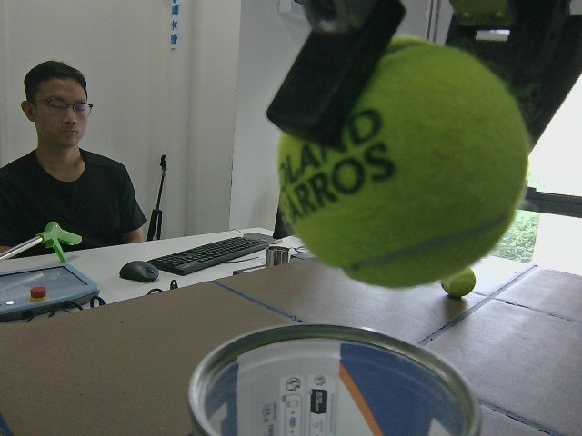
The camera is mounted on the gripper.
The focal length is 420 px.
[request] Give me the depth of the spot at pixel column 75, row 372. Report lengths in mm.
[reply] 480mm.
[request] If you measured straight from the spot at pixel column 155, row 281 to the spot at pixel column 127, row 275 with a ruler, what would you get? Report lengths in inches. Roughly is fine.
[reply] 3in.
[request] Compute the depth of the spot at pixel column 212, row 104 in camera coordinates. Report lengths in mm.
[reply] 2539mm.
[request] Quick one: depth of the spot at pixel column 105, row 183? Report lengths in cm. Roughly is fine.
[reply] 153cm.
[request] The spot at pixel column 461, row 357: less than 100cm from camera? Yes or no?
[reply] Yes.
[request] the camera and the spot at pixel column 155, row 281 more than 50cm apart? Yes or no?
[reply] Yes.
